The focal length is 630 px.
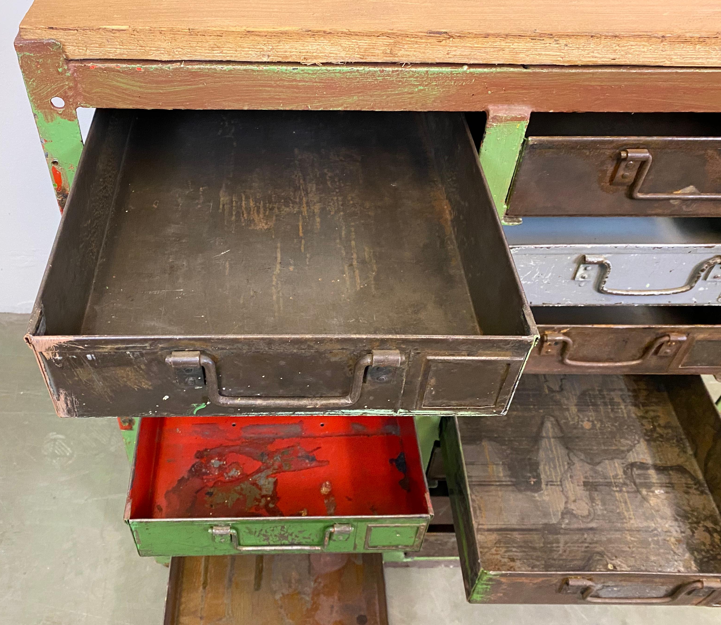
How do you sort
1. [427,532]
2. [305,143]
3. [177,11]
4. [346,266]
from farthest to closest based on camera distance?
[427,532] → [305,143] → [346,266] → [177,11]

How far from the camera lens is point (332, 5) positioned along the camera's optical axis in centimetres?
88

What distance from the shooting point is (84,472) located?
173 cm

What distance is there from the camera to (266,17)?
2.75 ft

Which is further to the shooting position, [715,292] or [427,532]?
[427,532]

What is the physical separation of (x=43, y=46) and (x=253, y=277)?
42 centimetres

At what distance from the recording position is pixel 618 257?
43.5 inches

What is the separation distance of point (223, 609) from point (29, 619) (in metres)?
0.49

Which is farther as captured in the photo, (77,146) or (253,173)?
(253,173)

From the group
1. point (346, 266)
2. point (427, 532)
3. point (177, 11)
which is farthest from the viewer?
point (427, 532)

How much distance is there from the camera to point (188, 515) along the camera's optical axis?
1.27m

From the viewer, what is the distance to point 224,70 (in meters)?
0.83

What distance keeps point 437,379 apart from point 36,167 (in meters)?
1.49

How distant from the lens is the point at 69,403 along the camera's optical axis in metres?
0.77

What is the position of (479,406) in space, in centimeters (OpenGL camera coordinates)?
(16, -13, -84)

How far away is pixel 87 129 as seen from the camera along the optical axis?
1631mm

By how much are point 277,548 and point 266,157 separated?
0.75 m

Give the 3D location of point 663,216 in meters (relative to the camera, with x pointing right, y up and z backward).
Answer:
(0.49, 0.16, -1.03)

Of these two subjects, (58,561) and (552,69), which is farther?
(58,561)

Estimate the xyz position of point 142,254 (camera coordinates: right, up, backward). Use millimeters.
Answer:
(-349, 92, -999)

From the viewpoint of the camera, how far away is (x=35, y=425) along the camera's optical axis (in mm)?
1836

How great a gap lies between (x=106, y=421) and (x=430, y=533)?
1.03 metres

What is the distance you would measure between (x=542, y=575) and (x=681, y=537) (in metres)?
0.44
